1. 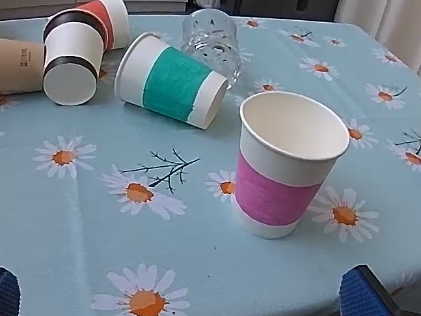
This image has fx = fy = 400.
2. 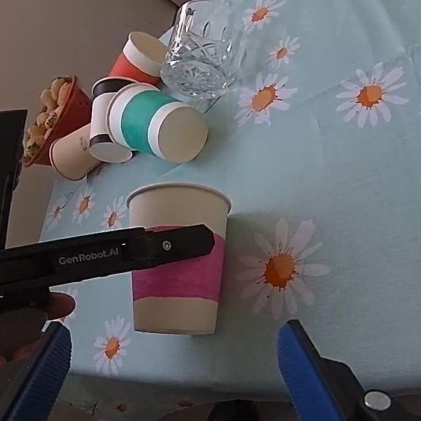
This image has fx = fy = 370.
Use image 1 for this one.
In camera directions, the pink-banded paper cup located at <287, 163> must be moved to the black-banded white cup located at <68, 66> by 7 inches to the left, 4 inches up and 5 inches forward.
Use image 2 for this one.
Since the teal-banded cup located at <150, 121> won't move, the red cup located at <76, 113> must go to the right in the image to meet it.
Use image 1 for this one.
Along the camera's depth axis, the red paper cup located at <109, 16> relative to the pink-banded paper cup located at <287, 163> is farther.
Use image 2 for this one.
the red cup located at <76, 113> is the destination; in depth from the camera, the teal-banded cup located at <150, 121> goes farther
